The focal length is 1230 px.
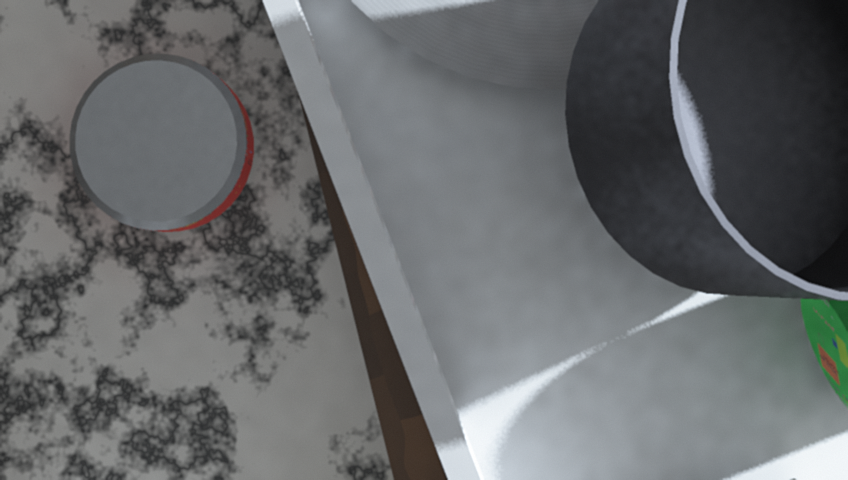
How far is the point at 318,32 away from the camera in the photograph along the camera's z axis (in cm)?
61.8

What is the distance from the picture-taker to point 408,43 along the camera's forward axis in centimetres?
59.8

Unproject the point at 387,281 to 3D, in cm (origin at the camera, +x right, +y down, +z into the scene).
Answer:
(-1.6, 1.8, 54.3)

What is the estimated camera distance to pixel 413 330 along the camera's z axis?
0.543m

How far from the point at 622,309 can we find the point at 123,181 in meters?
0.252

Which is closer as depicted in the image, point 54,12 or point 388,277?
point 388,277

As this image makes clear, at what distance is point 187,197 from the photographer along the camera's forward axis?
1.919 feet

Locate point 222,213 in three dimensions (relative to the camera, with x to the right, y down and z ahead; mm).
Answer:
(-101, -13, 620)

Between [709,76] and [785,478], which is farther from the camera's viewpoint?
[785,478]

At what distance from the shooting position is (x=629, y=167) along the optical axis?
1.628 ft

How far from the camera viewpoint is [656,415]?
61.4cm

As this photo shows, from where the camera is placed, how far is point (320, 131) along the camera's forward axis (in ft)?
1.787

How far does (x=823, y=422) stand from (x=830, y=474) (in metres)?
0.026

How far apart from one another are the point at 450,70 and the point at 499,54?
29 millimetres

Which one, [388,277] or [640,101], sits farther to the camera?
[388,277]

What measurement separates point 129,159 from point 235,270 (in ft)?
0.256

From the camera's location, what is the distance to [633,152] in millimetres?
489
